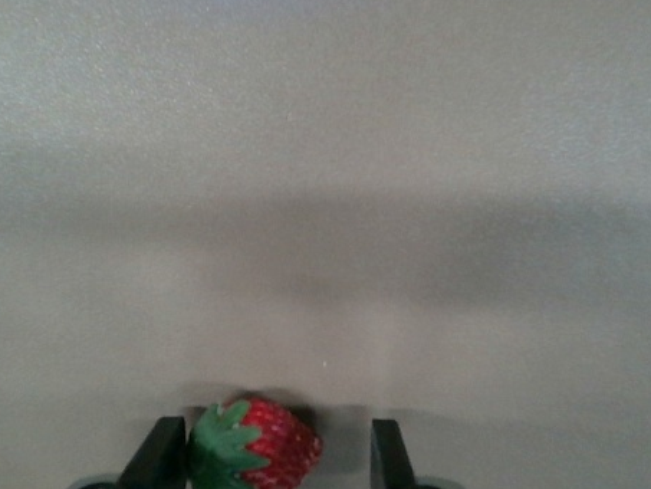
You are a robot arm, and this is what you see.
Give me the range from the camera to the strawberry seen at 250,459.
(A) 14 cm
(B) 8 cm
(A) 14 cm
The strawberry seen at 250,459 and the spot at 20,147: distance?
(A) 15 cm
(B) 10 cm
(B) 10 cm
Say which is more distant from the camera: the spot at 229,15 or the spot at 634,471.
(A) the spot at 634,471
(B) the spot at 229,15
(A) the spot at 634,471
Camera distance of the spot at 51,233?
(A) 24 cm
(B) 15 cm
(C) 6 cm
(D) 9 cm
(B) 15 cm
